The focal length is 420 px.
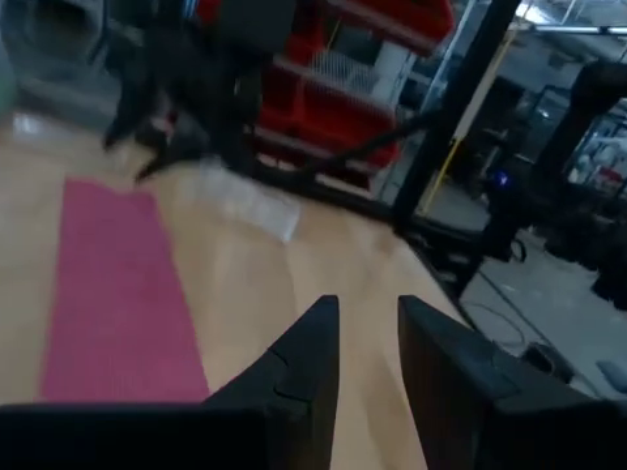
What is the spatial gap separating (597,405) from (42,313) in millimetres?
345

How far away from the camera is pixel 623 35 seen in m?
4.698

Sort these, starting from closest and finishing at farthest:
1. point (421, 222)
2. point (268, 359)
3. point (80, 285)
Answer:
point (268, 359) < point (80, 285) < point (421, 222)

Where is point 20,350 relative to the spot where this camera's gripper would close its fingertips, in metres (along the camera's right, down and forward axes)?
(-0.198, 0.053, 0.161)

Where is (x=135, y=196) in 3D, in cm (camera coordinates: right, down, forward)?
(-21.6, -4.7, 51.9)

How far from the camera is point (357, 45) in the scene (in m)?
2.385

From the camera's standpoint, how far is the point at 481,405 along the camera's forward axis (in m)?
0.059

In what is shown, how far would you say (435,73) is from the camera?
7.562ft

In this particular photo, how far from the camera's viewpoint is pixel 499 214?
86.5cm

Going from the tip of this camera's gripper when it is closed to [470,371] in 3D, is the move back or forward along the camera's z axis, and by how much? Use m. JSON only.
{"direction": "back", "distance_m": 0.045}

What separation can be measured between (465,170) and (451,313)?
19.777 ft

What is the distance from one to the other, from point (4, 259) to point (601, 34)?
6343 millimetres

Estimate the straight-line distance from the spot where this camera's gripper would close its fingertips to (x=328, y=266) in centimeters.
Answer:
44.0

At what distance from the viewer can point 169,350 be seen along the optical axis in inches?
12.47

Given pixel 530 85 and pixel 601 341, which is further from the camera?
pixel 530 85

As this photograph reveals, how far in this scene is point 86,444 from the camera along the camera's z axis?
36 millimetres

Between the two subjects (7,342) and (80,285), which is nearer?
(7,342)

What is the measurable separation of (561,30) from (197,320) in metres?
6.389

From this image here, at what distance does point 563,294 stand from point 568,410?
3.875 metres

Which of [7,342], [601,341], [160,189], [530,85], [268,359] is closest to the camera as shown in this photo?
[268,359]

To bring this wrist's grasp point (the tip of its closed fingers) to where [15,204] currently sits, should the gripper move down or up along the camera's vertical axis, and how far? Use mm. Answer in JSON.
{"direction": "up", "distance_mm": 49}

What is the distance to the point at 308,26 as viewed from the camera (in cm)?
192.7

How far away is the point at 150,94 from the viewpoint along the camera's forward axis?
41.6cm

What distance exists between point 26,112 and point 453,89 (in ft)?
2.178

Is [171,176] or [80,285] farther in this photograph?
[171,176]

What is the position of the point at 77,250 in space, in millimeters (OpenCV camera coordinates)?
(-211, 13, 383)

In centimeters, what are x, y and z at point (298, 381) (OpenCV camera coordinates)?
(-0.2, 2.2, 6.2)
